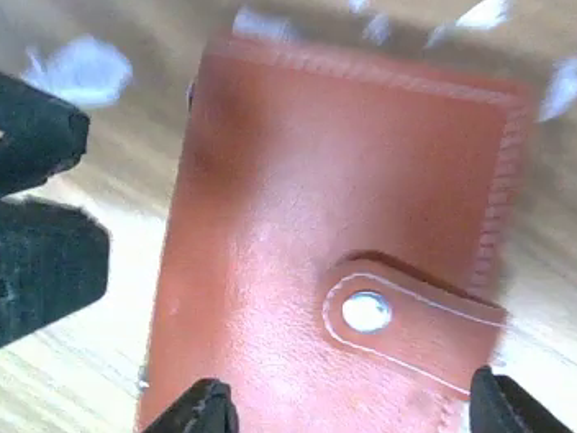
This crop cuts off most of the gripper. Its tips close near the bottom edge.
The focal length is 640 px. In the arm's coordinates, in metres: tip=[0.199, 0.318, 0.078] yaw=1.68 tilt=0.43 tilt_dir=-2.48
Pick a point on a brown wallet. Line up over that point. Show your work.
Brown wallet: pixel (346, 177)
Spot straight below the gripper: (400, 330)
Gap right in the picture ≈ -0.013 m
Gap up in the picture ≈ 0.032 m
Picture right, in the arm's axes = (cos(yaw), sin(yaw)) = (cos(1.68), sin(1.68)) = (-0.109, 0.994)
Picture up, in the arm's axes = (-sin(yaw), cos(yaw)) = (-0.994, -0.109)
Move = gap right · picture right + gap up · picture up = -0.013 · (-0.109, 0.994) + 0.032 · (-0.994, -0.109) = (-0.030, -0.016) m
Goal = tip + move = (0.199, 0.318) + (-0.030, -0.016) = (0.169, 0.302) m
Length of the move = √((-0.030)² + (-0.016)²) = 0.034 m
Lined up to begin with (within 0.02 m)? 0.034 ≥ 0.02, so no
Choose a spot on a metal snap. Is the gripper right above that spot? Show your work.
Metal snap: pixel (366, 309)
Spot straight below the gripper: (400, 330)
Gap right in the picture ≈ -0.007 m
Gap up in the picture ≈ 0.004 m
Picture right, in the arm's axes = (cos(yaw), sin(yaw)) = (cos(1.68), sin(1.68)) = (-0.109, 0.994)
Picture up, in the arm's axes = (-sin(yaw), cos(yaw)) = (-0.994, -0.109)
Move = gap right · picture right + gap up · picture up = -0.007 · (-0.109, 0.994) + 0.004 · (-0.994, -0.109) = (-0.003, -0.007) m
Goal = tip + move = (0.199, 0.318) + (-0.003, -0.007) = (0.196, 0.311) m
Length of the move = √((-0.003)² + (-0.007)²) = 0.008 m
Lined up (within 0.02 m)? 0.008 < 0.02, so yes
